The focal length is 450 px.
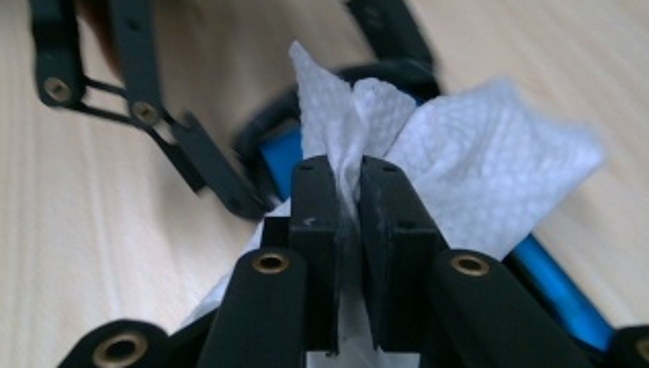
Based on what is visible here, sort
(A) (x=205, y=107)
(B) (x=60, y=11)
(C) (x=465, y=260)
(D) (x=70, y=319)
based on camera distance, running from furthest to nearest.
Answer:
1. (A) (x=205, y=107)
2. (D) (x=70, y=319)
3. (B) (x=60, y=11)
4. (C) (x=465, y=260)

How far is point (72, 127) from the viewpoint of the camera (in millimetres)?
172

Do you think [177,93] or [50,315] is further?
[177,93]

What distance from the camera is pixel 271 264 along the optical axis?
2.71 inches

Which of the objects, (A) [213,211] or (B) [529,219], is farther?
(A) [213,211]

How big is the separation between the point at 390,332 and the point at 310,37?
0.493ft

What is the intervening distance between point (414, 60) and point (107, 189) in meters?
0.117

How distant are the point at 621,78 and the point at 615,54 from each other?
1.4cm

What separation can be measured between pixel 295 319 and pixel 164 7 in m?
0.196

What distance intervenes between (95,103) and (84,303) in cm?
8.4

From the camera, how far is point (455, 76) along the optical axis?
0.597ft

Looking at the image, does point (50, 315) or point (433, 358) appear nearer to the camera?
point (433, 358)

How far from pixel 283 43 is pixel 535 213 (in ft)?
0.424

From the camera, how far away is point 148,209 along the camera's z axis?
0.504 feet

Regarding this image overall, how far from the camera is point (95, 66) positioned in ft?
0.616

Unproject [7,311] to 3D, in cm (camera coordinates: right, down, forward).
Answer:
(-10.0, 4.1, 13.6)

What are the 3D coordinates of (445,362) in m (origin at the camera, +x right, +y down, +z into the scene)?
(0.017, 0.026, 0.066)

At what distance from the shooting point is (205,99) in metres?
0.178

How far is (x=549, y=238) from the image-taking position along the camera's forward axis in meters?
0.148

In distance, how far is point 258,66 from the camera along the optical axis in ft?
0.612

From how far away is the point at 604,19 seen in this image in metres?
0.197

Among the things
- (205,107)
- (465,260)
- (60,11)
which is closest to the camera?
(465,260)

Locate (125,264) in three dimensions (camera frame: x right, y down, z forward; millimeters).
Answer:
(-65, 27, 144)
